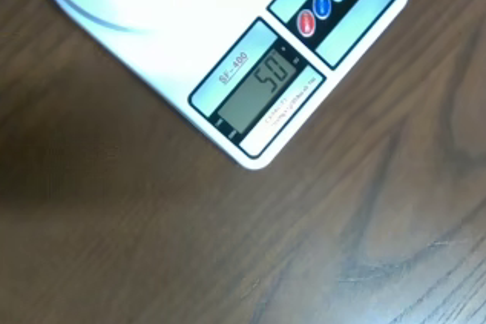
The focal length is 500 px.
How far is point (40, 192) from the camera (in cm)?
31.4
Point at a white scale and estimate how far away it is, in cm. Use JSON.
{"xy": [244, 39], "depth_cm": 29.7}
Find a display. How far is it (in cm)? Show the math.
Position in the image: (272, 74)
Edges: (230, 123), (285, 59)
Span in pixels = √((285 − 230)² + (123 − 59)²) = 84 px
True span ≈ 5.1 cm
Depth = focal length × true span ÷ span in pixels = 500 × 5.1 ÷ 84 = 30.4 cm
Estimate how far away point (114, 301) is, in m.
0.311
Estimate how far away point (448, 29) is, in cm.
31.8
